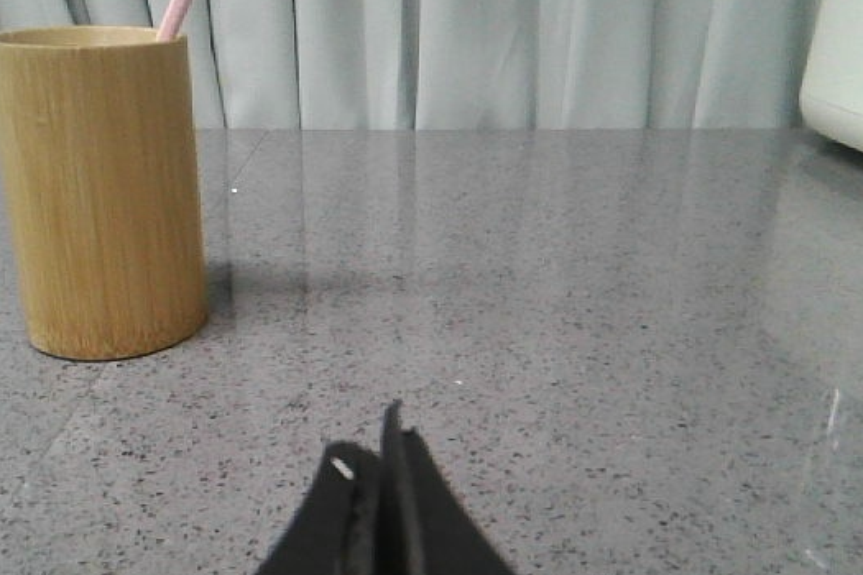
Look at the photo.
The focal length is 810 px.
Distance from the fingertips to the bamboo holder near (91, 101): 236 millimetres.
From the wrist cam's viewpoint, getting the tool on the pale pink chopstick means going up.
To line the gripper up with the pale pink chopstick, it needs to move 80 millimetres to the left.
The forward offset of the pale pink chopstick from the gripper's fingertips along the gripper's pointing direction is 241 millimetres.
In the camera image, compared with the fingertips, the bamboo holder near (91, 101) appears higher.
